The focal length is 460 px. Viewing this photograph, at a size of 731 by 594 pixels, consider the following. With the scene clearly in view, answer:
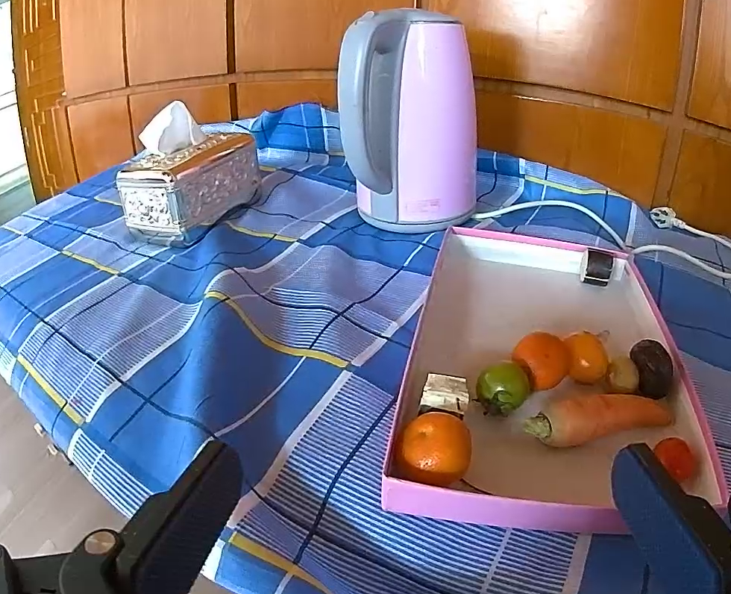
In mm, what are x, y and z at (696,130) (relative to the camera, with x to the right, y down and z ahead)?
(445, -238, 480)

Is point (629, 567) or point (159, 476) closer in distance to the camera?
point (629, 567)

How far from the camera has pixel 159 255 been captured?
511 millimetres

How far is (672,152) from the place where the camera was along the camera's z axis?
514 mm

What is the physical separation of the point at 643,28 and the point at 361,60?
398 mm

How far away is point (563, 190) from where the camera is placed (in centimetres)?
59.2

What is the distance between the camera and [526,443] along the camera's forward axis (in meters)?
0.250

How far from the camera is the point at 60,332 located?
1.227 feet

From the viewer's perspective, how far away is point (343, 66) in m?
0.384

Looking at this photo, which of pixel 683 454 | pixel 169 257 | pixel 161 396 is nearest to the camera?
pixel 683 454

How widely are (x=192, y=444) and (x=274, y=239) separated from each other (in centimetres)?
31.5

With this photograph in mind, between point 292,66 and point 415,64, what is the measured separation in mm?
401

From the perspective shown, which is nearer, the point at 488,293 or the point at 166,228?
the point at 488,293

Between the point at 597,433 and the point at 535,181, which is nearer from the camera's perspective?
the point at 597,433

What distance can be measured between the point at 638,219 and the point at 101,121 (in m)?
1.266

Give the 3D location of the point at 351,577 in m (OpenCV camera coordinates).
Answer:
(-0.011, 0.139, 0.199)

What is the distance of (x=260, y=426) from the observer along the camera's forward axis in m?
0.275

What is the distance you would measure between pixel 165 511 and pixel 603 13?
0.671 meters

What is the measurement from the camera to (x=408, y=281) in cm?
42.1

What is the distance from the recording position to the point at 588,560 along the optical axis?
0.597ft

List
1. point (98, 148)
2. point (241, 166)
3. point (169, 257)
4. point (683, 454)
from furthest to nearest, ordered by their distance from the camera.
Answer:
point (98, 148) → point (241, 166) → point (169, 257) → point (683, 454)

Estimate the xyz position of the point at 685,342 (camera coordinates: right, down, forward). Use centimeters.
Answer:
(28.1, 3.9, 33.3)

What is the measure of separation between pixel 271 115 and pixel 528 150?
449 mm
